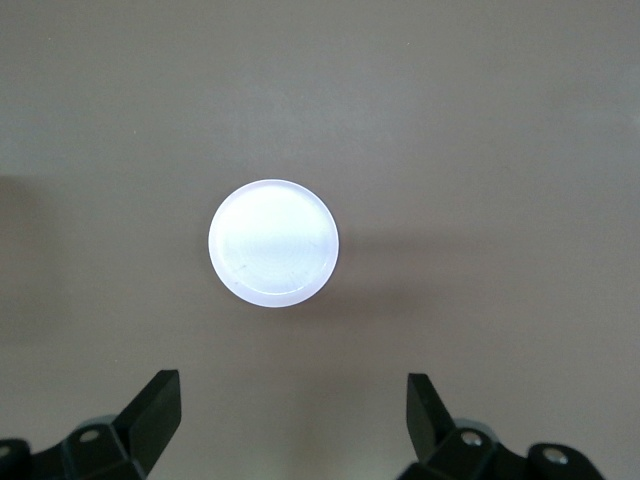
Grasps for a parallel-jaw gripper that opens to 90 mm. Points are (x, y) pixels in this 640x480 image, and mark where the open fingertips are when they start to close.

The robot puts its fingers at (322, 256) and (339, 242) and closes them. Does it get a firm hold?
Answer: No

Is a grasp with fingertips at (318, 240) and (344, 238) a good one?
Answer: Yes

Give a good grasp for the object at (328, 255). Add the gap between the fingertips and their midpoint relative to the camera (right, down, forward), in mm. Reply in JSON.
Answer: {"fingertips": [[320, 248], [341, 250]], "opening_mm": 31, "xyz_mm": [12, 12, 566]}

